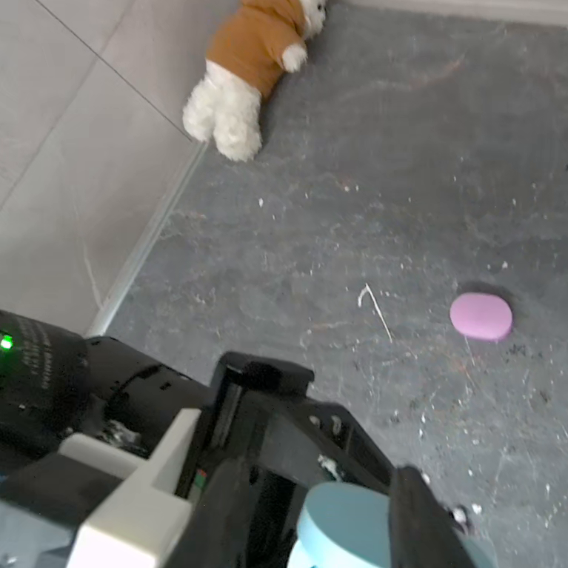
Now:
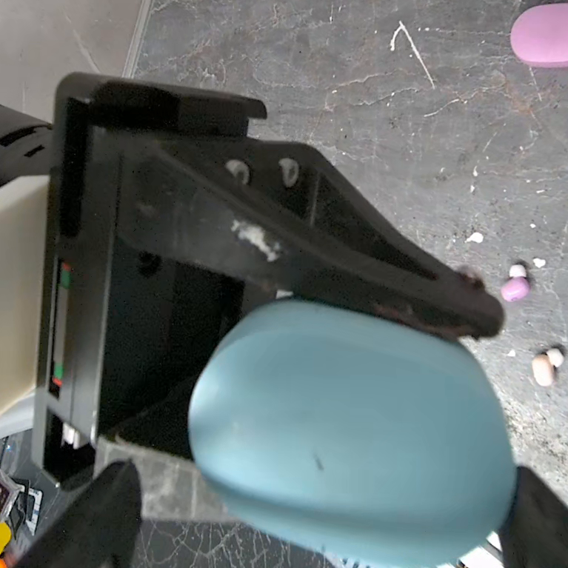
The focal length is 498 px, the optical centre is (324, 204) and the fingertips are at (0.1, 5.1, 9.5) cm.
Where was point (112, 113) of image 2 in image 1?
[248, 379]
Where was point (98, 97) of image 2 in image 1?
[245, 370]
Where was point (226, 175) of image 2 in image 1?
[311, 425]
